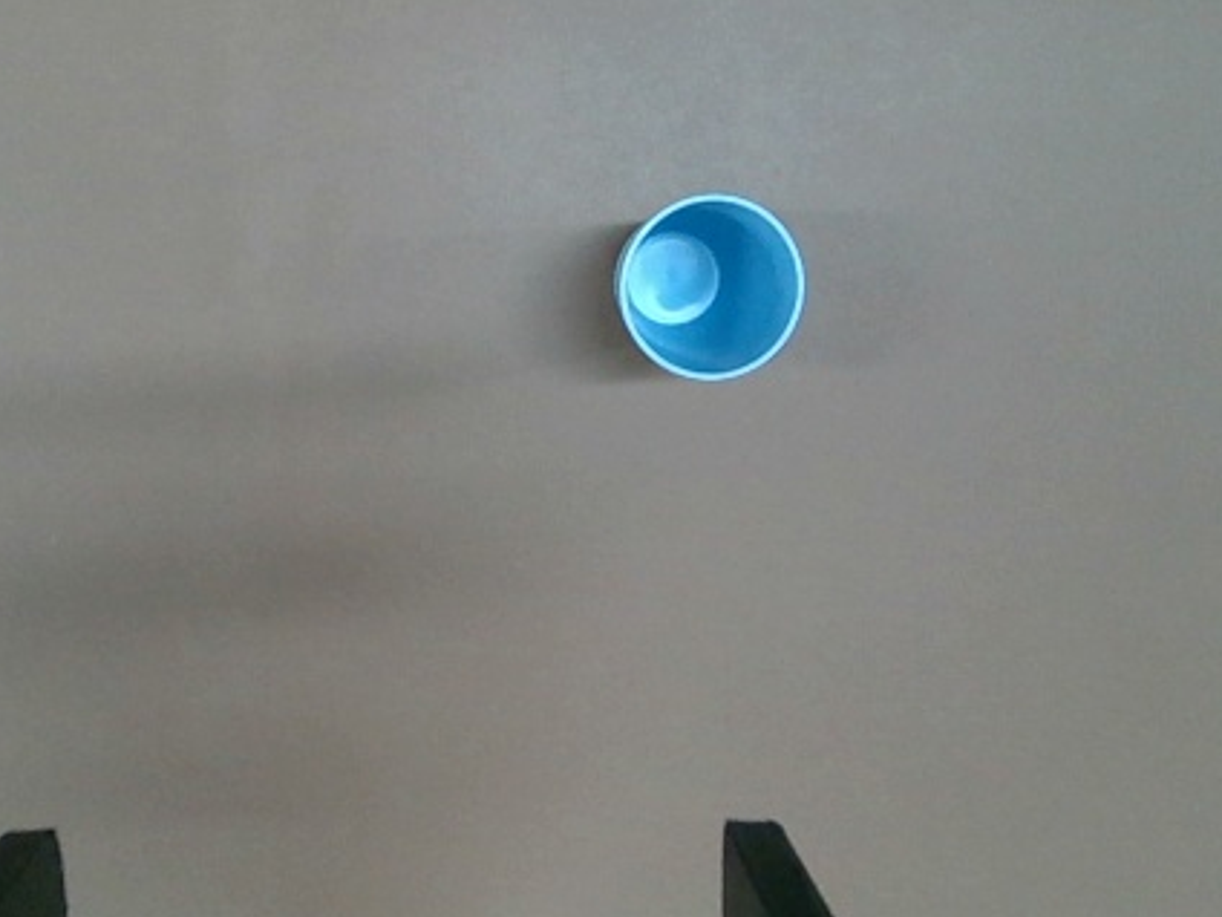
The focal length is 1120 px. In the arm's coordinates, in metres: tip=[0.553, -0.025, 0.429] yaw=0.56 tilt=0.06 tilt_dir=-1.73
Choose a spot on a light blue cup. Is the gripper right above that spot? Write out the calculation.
Light blue cup: pixel (707, 275)
Going straight down, the gripper lands at: (474, 415)
Offset right in the picture ≈ 0.120 m
Offset up in the picture ≈ 0.072 m
Picture right, in the arm's axes = (cos(yaw), sin(yaw)) = (cos(0.56), sin(0.56)) = (0.847, 0.531)
Picture up, in the arm's axes = (-sin(yaw), cos(yaw)) = (-0.531, 0.847)
Move = offset right * picture right + offset up * picture up = 0.120 * (0.847, 0.531) + 0.072 * (-0.531, 0.847) = (0.063, 0.125) m
Target = tip + move = (0.553, -0.025) + (0.063, 0.125) = (0.616, 0.100) m
Distance to move = sqrt(0.063^2 + 0.125^2) = 0.140 m
Lined up (within 0.02 m)? 0.140 >= 0.02, so no
